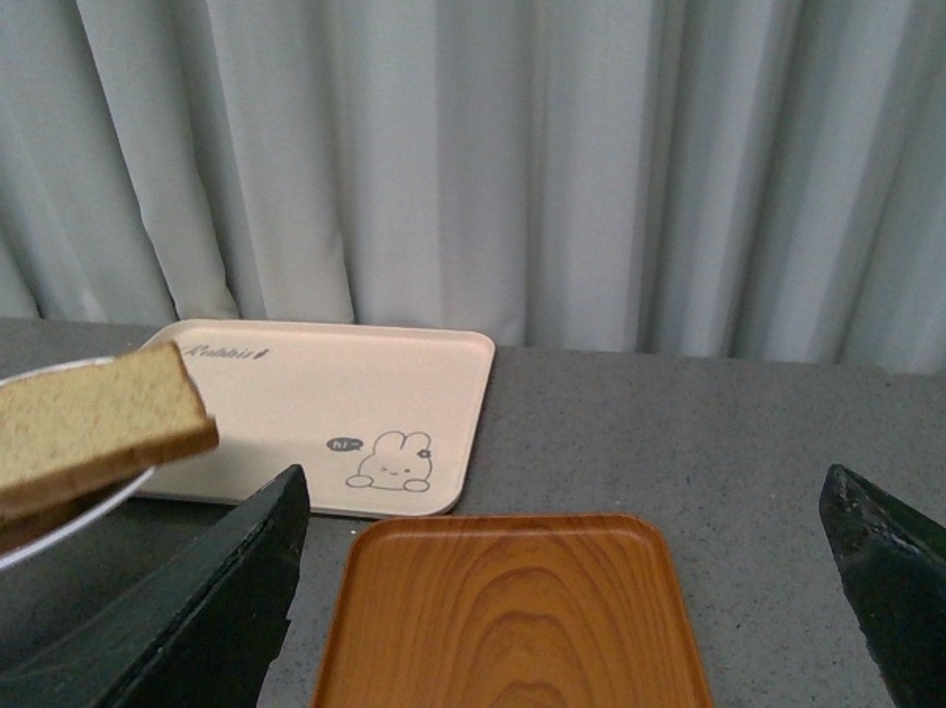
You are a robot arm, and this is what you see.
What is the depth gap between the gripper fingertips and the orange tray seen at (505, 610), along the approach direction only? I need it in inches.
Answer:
7.3
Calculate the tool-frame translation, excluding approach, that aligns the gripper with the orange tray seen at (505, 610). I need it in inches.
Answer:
left by 0.2, then down by 11.2
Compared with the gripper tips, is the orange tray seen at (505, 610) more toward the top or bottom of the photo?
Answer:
bottom
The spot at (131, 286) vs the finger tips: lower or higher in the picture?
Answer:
higher
